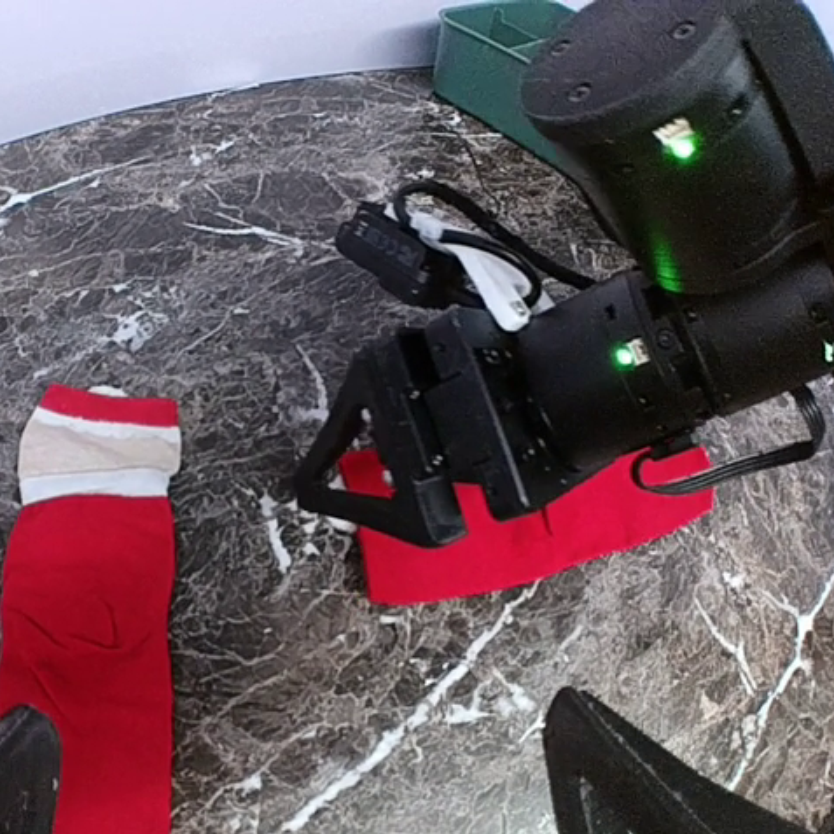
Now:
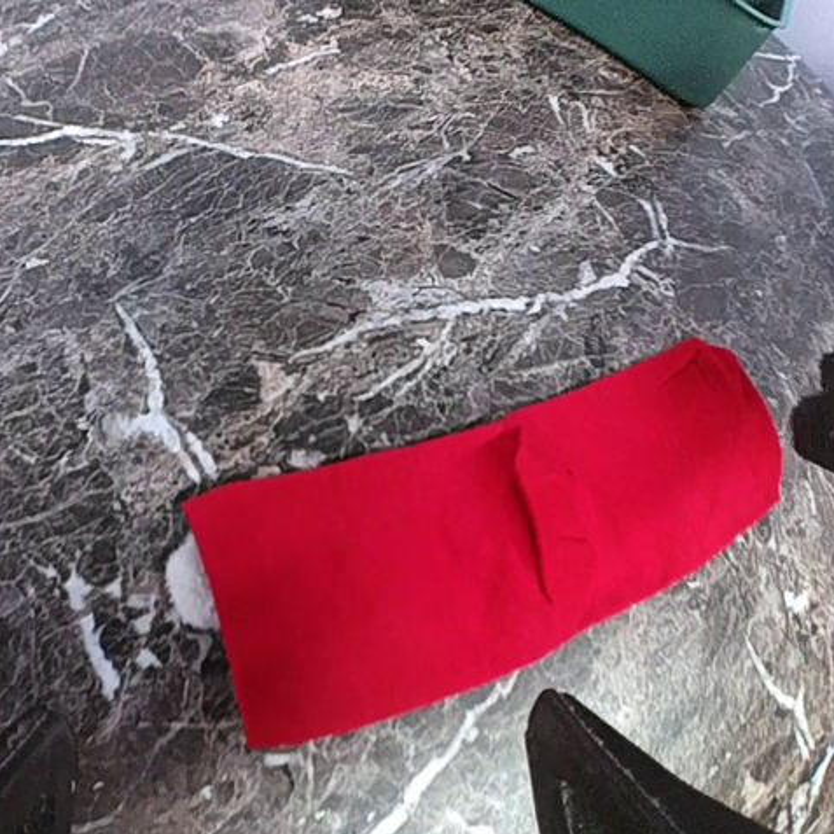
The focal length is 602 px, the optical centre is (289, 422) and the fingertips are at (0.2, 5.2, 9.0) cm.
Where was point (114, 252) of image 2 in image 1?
[294, 313]
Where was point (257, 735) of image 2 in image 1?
[378, 595]
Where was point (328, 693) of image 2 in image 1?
[422, 576]
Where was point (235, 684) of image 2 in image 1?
[365, 567]
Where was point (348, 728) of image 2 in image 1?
[434, 599]
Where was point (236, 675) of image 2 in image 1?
[367, 561]
